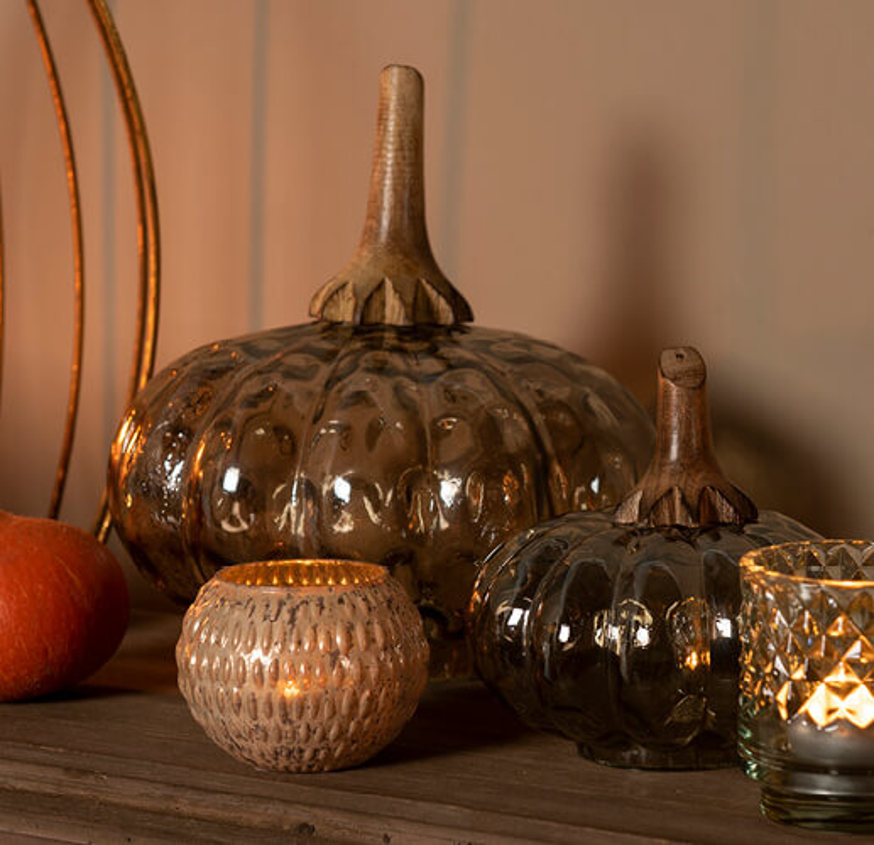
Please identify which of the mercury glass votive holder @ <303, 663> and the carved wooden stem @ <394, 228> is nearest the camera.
the mercury glass votive holder
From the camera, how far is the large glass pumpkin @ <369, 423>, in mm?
813 mm
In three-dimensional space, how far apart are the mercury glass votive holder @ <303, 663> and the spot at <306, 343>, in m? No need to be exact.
0.19 m
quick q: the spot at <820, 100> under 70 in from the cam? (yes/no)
yes
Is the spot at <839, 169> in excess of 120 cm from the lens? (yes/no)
no
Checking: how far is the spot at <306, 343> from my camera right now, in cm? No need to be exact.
86 cm
